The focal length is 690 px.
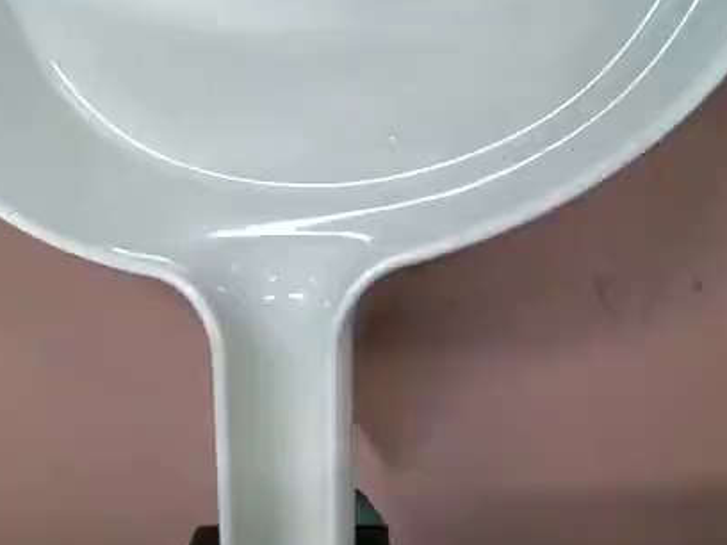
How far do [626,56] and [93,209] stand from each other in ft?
0.45

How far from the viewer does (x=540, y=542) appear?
237mm

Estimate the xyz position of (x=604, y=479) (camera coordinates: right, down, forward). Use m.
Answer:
(0.080, 0.069, 0.229)

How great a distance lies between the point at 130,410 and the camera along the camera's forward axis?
9.55 inches

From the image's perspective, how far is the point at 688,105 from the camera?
0.467ft

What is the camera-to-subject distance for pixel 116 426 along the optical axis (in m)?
0.24

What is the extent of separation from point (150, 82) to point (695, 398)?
19.3 cm

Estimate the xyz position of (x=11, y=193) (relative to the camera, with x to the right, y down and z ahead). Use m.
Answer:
(-0.081, -0.018, 0.155)

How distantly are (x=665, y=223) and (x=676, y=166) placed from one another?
17mm

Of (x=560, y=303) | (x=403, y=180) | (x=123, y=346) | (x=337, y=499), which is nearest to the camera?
(x=337, y=499)

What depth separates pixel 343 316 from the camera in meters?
0.15

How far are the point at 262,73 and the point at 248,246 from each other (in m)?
0.06

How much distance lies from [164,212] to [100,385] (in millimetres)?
97

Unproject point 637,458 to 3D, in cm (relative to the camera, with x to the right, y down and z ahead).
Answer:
(9.0, 6.1, 22.6)

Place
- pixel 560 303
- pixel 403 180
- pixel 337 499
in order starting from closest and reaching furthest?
pixel 337 499 → pixel 403 180 → pixel 560 303

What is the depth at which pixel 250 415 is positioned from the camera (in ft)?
0.47

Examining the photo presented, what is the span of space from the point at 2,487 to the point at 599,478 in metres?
0.22

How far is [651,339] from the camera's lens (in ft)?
0.71

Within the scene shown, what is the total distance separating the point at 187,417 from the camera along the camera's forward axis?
24.1cm

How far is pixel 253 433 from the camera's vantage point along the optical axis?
144mm

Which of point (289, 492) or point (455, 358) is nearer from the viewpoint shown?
point (289, 492)

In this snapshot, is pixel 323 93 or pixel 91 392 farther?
pixel 91 392

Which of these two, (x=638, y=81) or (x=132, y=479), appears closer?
(x=638, y=81)
